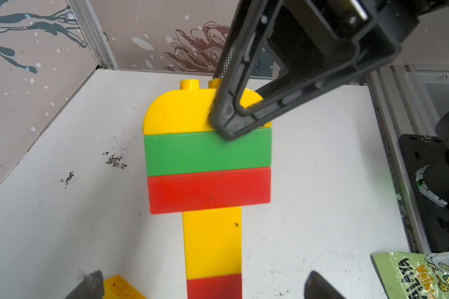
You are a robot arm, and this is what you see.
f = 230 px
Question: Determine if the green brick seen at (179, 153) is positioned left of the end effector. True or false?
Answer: True.

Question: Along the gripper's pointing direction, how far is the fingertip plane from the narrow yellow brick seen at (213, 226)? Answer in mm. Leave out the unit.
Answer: 29

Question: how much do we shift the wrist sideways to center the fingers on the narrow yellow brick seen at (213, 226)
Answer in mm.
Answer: right 6

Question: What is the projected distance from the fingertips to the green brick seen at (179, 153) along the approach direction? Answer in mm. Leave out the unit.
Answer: 35

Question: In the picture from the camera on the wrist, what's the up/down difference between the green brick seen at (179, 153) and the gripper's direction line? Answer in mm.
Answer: up 37

